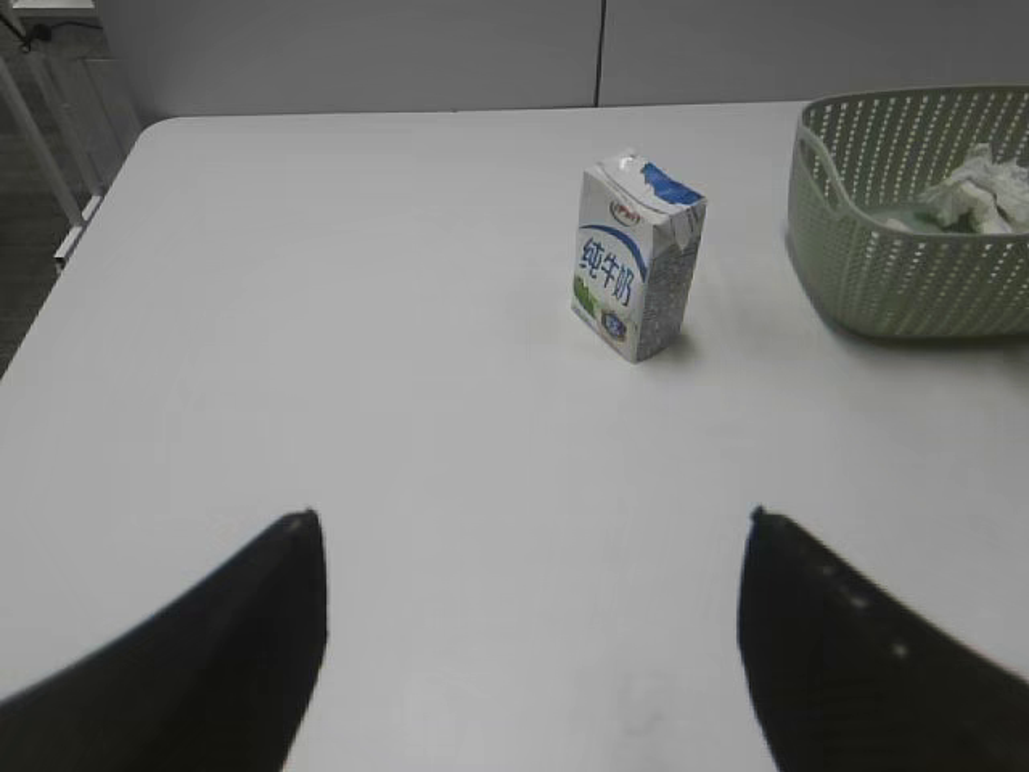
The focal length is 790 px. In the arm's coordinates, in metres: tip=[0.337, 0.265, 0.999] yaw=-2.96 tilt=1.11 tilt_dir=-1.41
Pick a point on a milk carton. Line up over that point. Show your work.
Milk carton: pixel (640, 217)
Going straight down, the gripper lands: below the picture
Error right in the picture ≈ 0.065 m
Error up in the picture ≈ 0.290 m
Picture right, in the arm's axes = (cos(yaw), sin(yaw)) = (cos(-2.96), sin(-2.96)) = (-0.984, -0.181)
Picture up, in the arm's axes = (-sin(yaw), cos(yaw)) = (0.181, -0.984)
Move = error right * picture right + error up * picture up = 0.065 * (-0.984, -0.181) + 0.290 * (0.181, -0.984) = (-0.011, -0.297) m
Goal = tip + move = (0.337, 0.265) + (-0.011, -0.297) = (0.326, -0.032) m
Length of the move = sqrt((-0.011)^2 + (-0.297)^2) = 0.297 m
Already lined up (within 0.02 m)? 0.297 >= 0.02, so no
